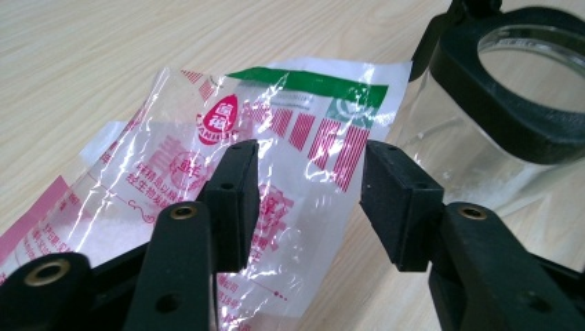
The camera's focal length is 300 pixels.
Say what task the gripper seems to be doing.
Picking up a plastic packet
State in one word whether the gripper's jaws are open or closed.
Open
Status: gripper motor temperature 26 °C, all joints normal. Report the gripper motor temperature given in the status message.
The gripper motor temperature is 26 °C.
Please compare the spot at (x=249, y=31) and the jar located at (x=482, y=145) and say which is nearer to the camera.
jar located at (x=482, y=145)
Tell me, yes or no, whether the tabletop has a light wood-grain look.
Yes, it does.
Can you see whether the spot at (x=562, y=282) or the spot located at (x=207, y=130) is farther from the camera?
spot located at (x=207, y=130)
